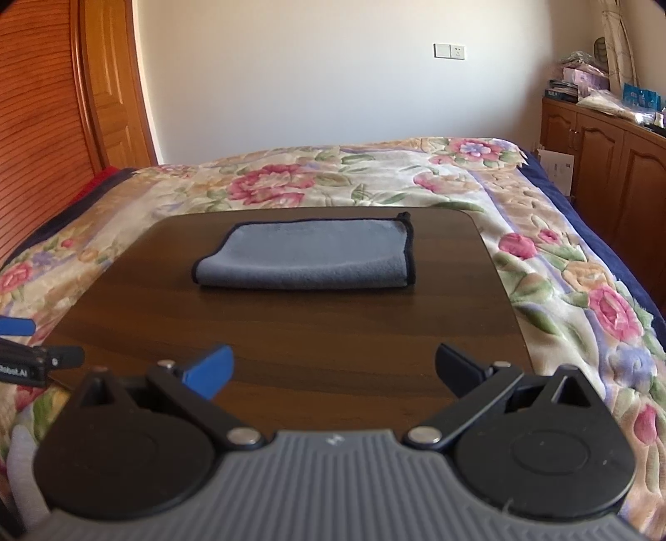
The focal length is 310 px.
How far is the point at 506,98 from me, looking through this camera (m)? No need to be exact. Answer in JSON.
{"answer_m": 1.3}
What's the z-distance of the point at 381,82 from the camera (m)? No need to be exact. Answer in JSON.
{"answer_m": 1.4}
The point at 104,80 — depth (m)? No need to be exact. Answer in JSON.
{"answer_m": 1.1}
Camera-to-point at 97,100 range (m)? No need to be exact. Answer in JSON.
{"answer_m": 1.1}
From the camera, how far is the point at 130,145 (m)? No need to be exact. Answer in JSON.
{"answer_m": 1.5}
Quick one: depth of the point at 180,138 (m)? No need to be exact. Answer in JSON.
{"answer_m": 1.7}
How far does the point at 130,145 sit from the point at 104,80 (m)? No need to be exact. Answer in JSON.
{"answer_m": 0.5}
Tell me the distance from the viewpoint to the point at 450,261. Use m. No need to be exact. Answer in JSON.
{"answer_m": 0.4}
